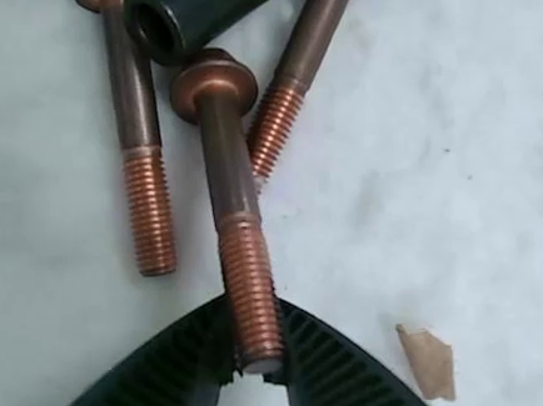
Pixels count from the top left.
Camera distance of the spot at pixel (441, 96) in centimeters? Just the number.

15.6

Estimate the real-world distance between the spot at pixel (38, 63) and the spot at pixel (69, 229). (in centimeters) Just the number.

4.5

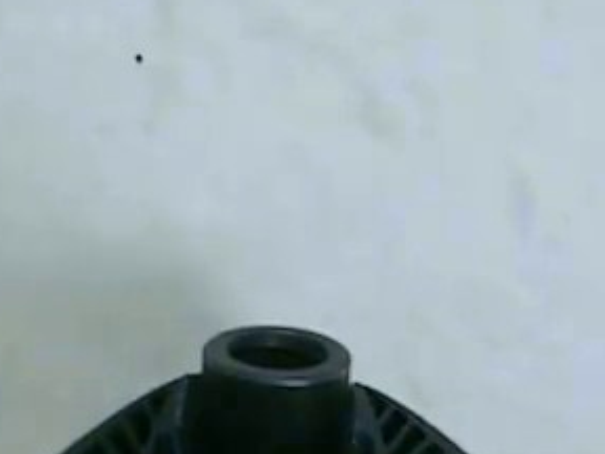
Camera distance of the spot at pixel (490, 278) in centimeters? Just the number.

16.1

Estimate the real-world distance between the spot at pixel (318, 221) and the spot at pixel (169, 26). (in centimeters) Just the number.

3.9

